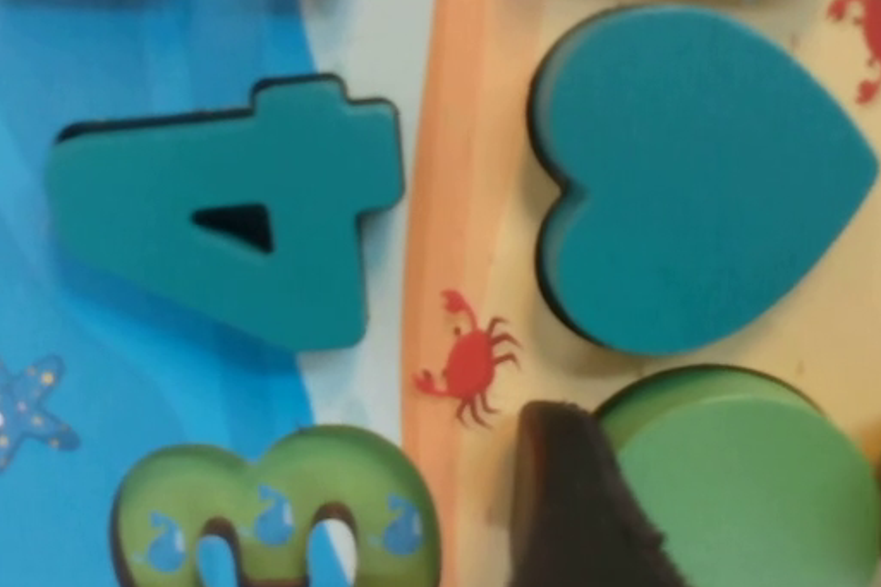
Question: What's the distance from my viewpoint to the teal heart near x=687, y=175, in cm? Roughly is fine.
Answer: 11

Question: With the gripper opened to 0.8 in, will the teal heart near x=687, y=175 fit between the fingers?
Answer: no

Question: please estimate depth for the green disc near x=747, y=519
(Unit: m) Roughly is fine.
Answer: 0.12

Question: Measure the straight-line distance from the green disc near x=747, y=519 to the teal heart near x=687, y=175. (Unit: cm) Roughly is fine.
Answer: 4

